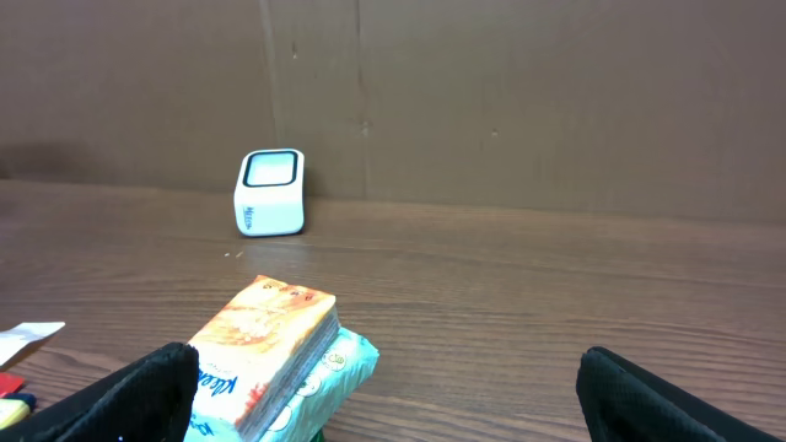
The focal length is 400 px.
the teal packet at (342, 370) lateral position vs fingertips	Left by 0.9 inches.
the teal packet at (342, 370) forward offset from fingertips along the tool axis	2.9 inches.
